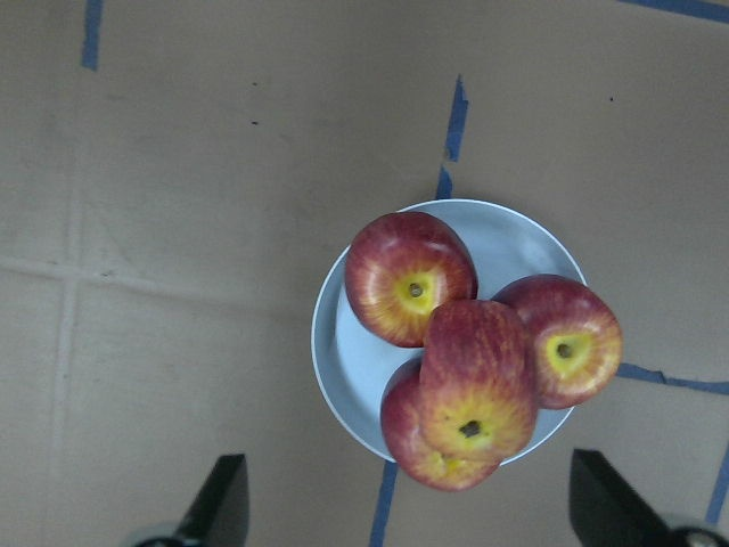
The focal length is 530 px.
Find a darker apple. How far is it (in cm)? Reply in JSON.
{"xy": [480, 409], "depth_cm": 22.7}
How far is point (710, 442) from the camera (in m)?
0.366
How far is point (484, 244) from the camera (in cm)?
33.9
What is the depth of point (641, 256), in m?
0.346
